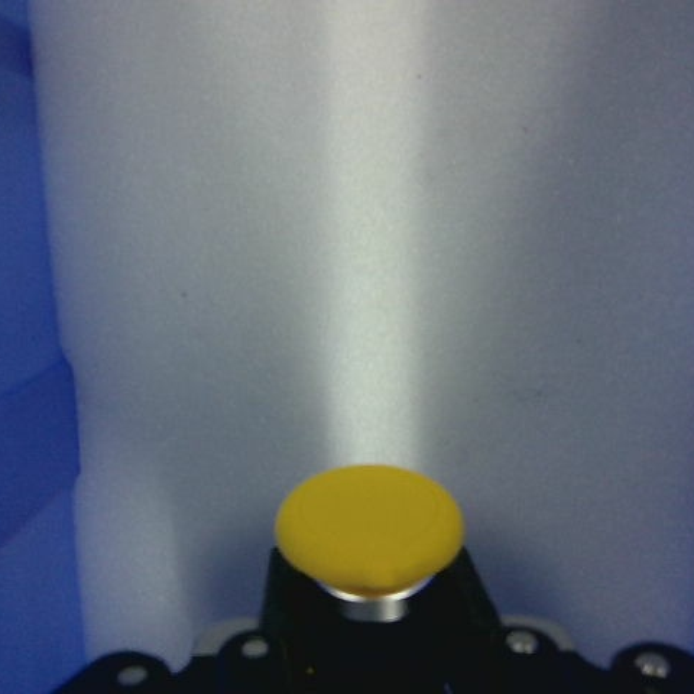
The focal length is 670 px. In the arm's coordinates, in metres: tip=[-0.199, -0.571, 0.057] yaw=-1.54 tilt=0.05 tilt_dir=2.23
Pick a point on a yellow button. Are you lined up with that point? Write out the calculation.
Yellow button: pixel (372, 527)
Where the gripper would land: (369, 589)
Offset right in the image ~ 0.001 m
Offset up in the image ~ 0.020 m
Image right, in the arm's axes = (cos(yaw), sin(yaw)) = (cos(-1.54), sin(-1.54)) = (0.031, -1.000)
Image up, in the arm's axes = (-sin(yaw), cos(yaw)) = (1.000, 0.031)
Move = offset right * image right + offset up * image up = 0.001 * (0.031, -1.000) + 0.020 * (1.000, 0.031) = (0.020, 0.000) m
Target = tip + move = (-0.199, -0.571) + (0.020, 0.000) = (-0.179, -0.571) m
Length of the move = sqrt(0.020**2 + 0.000**2) = 0.02000 m
Lined up (within 0.02 m)? 0.02000 >= 0.02, so no
